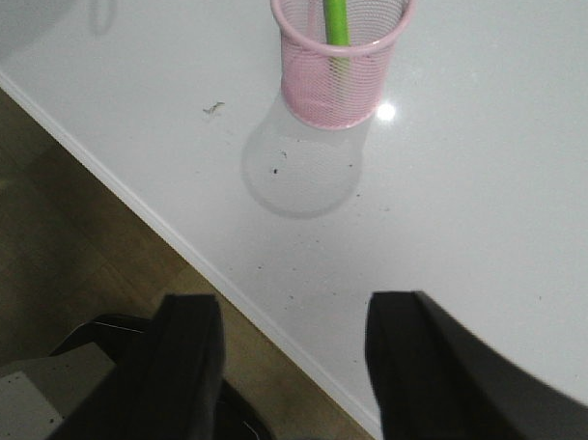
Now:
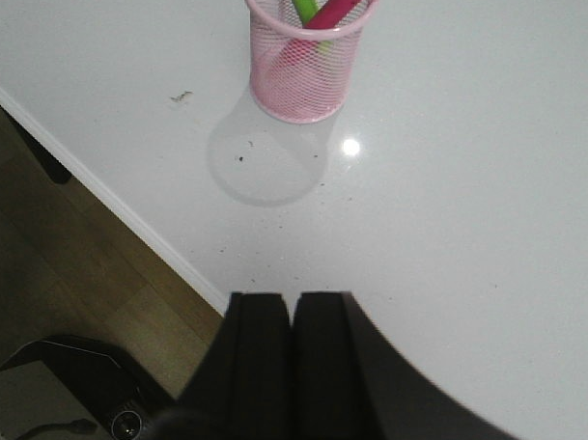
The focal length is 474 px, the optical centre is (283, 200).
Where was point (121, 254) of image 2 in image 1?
hidden
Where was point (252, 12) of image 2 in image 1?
[282, 28]
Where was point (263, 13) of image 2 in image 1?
[293, 31]
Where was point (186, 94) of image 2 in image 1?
[218, 105]
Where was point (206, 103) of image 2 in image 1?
[238, 114]
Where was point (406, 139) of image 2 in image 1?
[445, 142]
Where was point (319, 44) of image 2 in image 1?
[350, 59]
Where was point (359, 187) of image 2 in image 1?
[397, 196]
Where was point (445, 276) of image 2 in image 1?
[488, 288]
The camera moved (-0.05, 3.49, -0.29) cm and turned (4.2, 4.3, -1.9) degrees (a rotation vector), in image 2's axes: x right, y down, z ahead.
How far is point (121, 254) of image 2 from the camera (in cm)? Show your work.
Same point in image 1: hidden, so can't triangulate
Depth ≈ 118.2 cm
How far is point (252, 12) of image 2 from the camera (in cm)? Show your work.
Same point in image 1: (282, 28)
Lens distortion: small
With the camera's turn undone = (282, 28) rotated by (-4.2, -4.3, 1.9) degrees = (252, 65)
Shift in y = 65 − 12 = 53 px
Pixels from centre = 65 − 200 = -135 px
Depth = (focal length × move down − pixels from centre × move ahead) / shift = (474 × 3.49 − (-135) × (-0.29)) / 53 = (1654.26 − 39.15) / 53 = 1615.11 / 53 = 30.5 cm
